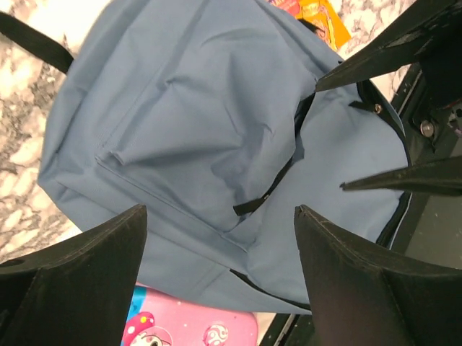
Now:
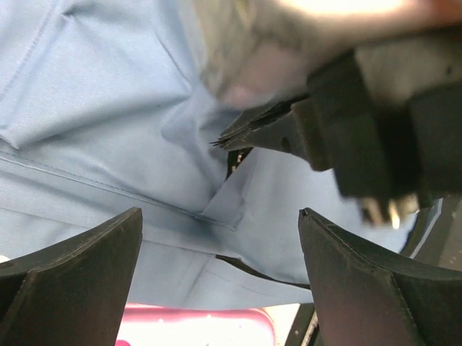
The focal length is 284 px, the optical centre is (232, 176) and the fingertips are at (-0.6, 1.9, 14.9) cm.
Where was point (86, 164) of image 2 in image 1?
[159, 183]
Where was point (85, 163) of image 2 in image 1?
[159, 182]
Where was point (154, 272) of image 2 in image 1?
[182, 270]
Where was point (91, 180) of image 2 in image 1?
[159, 195]
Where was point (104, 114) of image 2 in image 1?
[182, 150]
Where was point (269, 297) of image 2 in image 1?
[260, 305]
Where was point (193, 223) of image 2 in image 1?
[219, 241]
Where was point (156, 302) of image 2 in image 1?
[177, 293]
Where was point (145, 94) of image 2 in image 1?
[211, 141]
